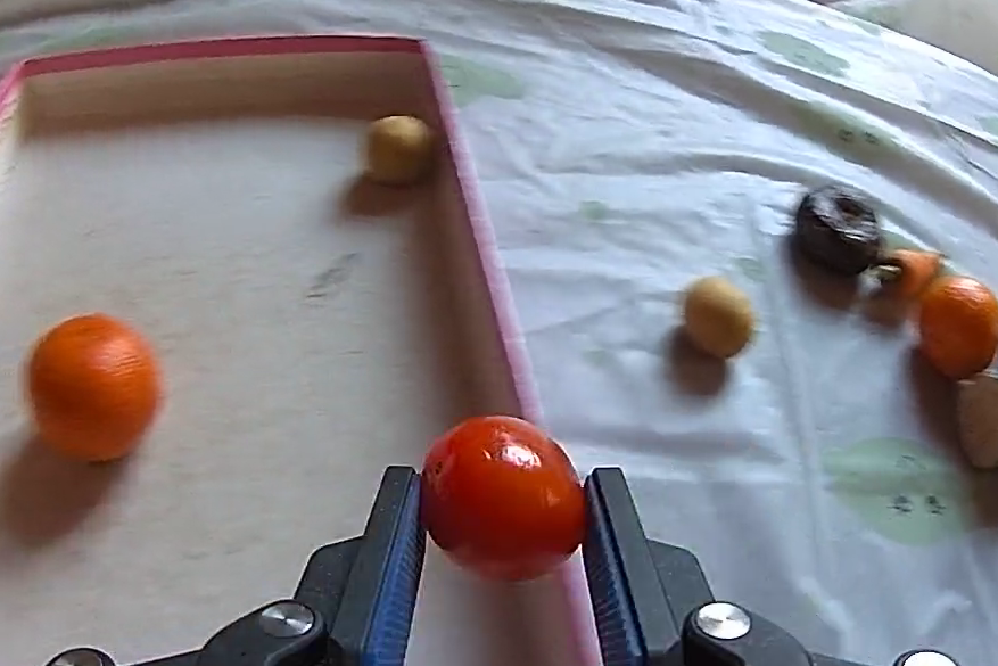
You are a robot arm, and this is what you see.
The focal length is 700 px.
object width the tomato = 0.03 m.
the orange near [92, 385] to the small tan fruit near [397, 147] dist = 0.14 m.
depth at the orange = 0.15 m.
